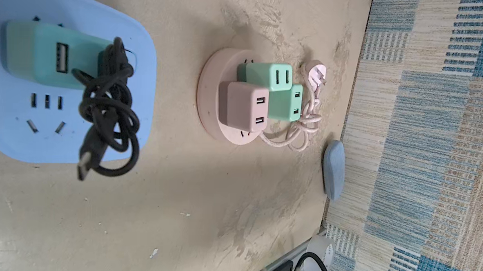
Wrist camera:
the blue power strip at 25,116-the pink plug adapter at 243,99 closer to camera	blue power strip
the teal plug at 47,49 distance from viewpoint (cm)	15
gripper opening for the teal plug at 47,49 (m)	0.03
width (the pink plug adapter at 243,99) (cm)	5
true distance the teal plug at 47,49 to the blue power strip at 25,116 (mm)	48
